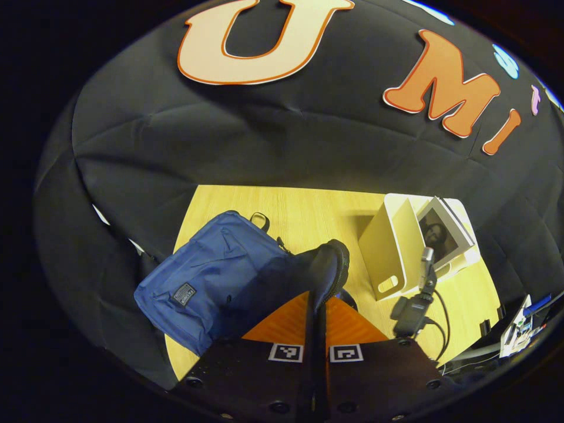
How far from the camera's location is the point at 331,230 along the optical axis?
1.806 ft

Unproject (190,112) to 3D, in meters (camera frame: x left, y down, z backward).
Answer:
(0.221, -0.254, -0.340)

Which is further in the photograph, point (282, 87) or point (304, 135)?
point (304, 135)

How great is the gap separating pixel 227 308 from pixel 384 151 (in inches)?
22.57

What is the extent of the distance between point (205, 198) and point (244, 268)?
1.197ft

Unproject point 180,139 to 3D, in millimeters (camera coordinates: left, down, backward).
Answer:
(271, -208, -403)

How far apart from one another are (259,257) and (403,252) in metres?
0.370

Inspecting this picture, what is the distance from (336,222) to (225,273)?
38.5cm

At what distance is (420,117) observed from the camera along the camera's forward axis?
31.6cm

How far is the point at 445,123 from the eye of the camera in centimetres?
31.1

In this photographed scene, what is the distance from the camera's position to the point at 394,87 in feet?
0.853

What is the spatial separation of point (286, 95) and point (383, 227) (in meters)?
0.398

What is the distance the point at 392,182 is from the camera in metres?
0.580

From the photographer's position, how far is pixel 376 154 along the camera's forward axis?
1.536 ft

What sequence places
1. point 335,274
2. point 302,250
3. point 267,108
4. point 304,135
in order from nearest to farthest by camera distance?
point 335,274, point 267,108, point 304,135, point 302,250

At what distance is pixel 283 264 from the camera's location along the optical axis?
34.4cm

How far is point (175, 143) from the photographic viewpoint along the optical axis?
0.411m

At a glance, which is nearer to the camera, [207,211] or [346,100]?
[346,100]

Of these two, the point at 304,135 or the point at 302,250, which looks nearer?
the point at 304,135

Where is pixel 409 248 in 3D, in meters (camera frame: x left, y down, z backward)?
(-0.321, 0.109, -0.391)

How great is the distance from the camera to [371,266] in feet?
1.440

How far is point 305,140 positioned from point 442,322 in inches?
29.00

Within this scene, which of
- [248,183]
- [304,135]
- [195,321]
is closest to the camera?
[195,321]
